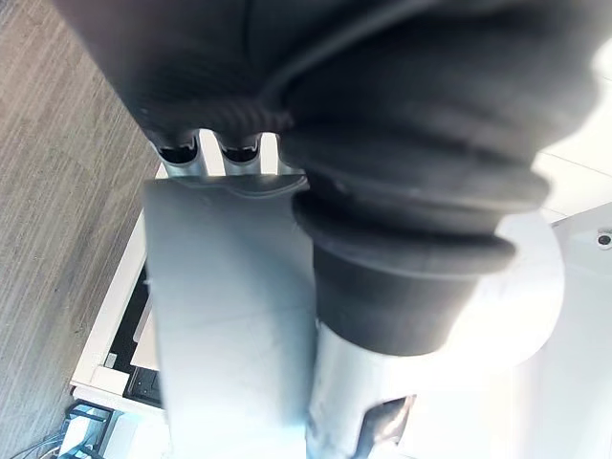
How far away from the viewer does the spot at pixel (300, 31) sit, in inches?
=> 2.3
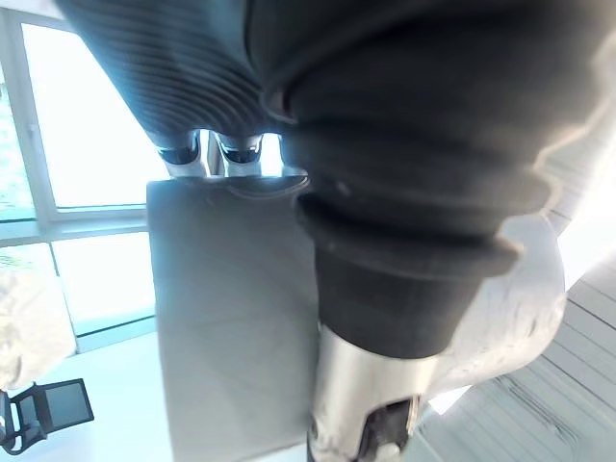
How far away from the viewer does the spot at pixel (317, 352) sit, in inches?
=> 3.5
